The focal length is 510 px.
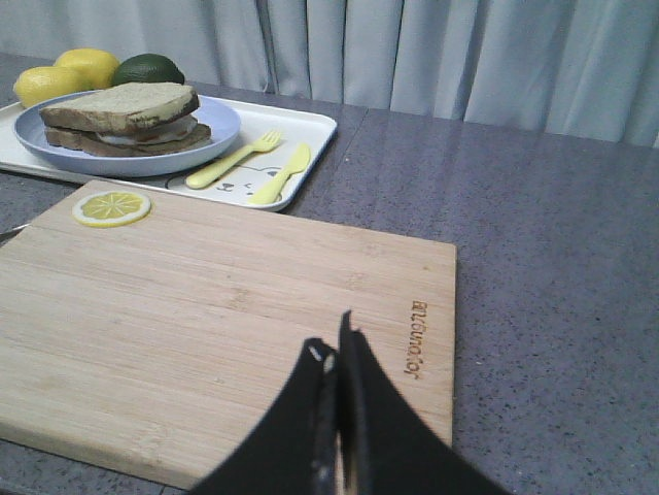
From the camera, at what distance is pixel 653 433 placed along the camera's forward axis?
0.952 ft

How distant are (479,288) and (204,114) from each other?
1.346 feet

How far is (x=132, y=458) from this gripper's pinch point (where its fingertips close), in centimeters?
17.2

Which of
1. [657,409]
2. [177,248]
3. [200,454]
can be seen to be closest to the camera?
[200,454]

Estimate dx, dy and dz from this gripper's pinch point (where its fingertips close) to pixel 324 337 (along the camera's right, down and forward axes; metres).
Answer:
(-0.004, 0.031, 0.196)

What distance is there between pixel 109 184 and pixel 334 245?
0.699ft

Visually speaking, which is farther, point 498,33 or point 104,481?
point 498,33

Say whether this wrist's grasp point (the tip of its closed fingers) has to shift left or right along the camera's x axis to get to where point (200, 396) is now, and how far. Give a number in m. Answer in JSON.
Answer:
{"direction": "left", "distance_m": 0.070}

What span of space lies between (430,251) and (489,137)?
346mm

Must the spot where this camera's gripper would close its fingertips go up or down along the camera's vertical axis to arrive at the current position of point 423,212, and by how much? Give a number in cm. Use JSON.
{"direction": "up", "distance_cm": 5.4}

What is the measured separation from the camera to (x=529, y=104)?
0.710 m

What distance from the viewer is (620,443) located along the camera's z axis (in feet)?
0.928

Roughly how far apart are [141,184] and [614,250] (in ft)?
1.446

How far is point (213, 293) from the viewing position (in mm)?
340

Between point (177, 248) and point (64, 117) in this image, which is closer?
point (177, 248)

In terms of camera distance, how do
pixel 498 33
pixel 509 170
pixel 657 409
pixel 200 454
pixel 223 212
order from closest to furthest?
pixel 200 454 → pixel 657 409 → pixel 223 212 → pixel 509 170 → pixel 498 33

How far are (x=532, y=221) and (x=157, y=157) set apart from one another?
1.187ft

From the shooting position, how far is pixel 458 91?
28.45 inches

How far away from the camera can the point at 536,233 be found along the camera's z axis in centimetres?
47.4

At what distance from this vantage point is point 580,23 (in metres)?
0.654

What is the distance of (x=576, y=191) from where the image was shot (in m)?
0.562

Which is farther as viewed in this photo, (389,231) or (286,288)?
(389,231)

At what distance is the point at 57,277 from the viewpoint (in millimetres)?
343

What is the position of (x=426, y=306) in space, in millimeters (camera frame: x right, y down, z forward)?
(68, 48, 344)

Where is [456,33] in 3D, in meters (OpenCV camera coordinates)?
(0.176, -0.272, 0.688)

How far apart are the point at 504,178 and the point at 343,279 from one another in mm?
298

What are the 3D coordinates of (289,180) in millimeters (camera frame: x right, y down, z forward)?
(-37, -55, 513)
